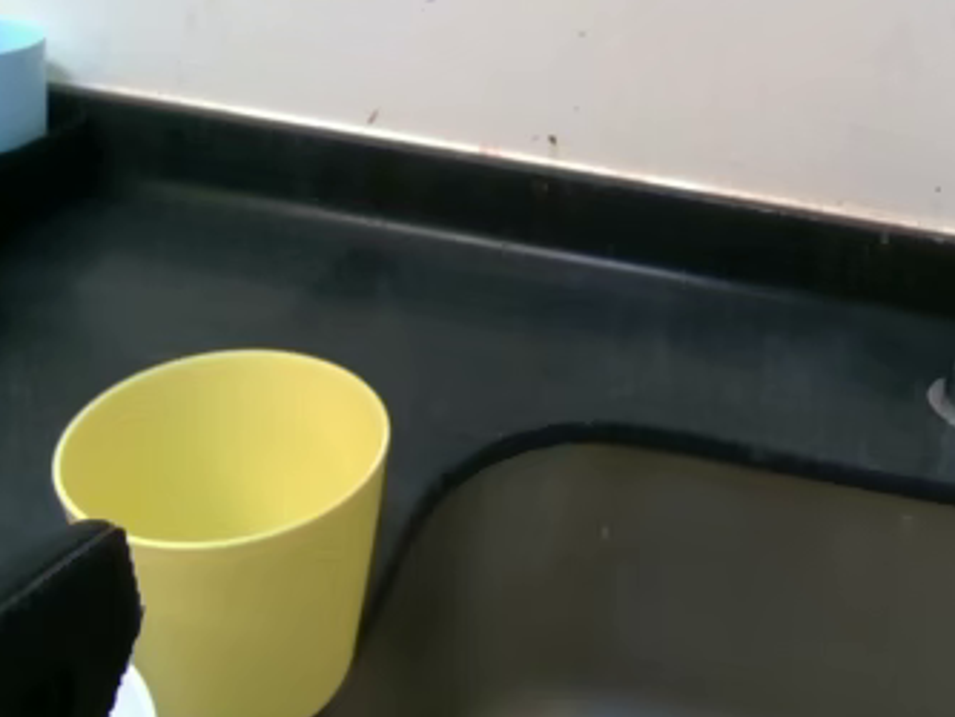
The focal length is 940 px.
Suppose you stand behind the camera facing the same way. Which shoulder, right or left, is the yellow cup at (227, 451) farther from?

right

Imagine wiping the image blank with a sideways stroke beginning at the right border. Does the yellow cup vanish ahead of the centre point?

no

